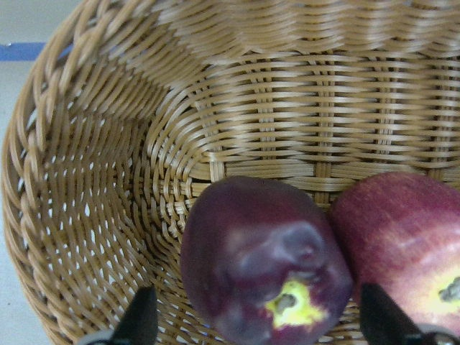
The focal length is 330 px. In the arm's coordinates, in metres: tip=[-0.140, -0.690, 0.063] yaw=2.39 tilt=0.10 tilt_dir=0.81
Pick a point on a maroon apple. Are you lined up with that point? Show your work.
Maroon apple: at (267, 277)
Where the gripper would land: (256, 292)
Error right in the image ~ 0.003 m
Error up in the image ~ 0.020 m
Image right, in the arm's axes = (cos(yaw), sin(yaw)) = (cos(2.39), sin(2.39)) = (-0.731, 0.683)
Image up, in the arm's axes = (-sin(yaw), cos(yaw)) = (-0.683, -0.731)
Move = error right * image right + error up * image up = 0.003 * (-0.731, 0.683) + 0.020 * (-0.683, -0.731) = (-0.016, -0.013) m
Target = tip + move = (-0.140, -0.690) + (-0.016, -0.013) = (-0.156, -0.703) m
Length of the move = sqrt((-0.016)**2 + (-0.013)**2) = 0.021 m
Lined up (within 0.02 m)? 0.021 >= 0.02, so no
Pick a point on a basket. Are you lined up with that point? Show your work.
Basket: at (151, 100)
Where the gripper would land: (256, 292)
Error right in the image ~ -0.053 m
Error up in the image ~ 0.092 m
Image right, in the arm's axes = (cos(yaw), sin(yaw)) = (cos(2.39), sin(2.39)) = (-0.731, 0.683)
Image up, in the arm's axes = (-sin(yaw), cos(yaw)) = (-0.683, -0.731)
Move = error right * image right + error up * image up = -0.053 * (-0.731, 0.683) + 0.092 * (-0.683, -0.731) = (-0.024, -0.103) m
Target = tip + move = (-0.140, -0.690) + (-0.024, -0.103) = (-0.164, -0.793) m
Length of the move = sqrt((-0.024)**2 + (-0.103)**2) = 0.106 m
Lined up (within 0.02 m)? 0.106 >= 0.02, so no
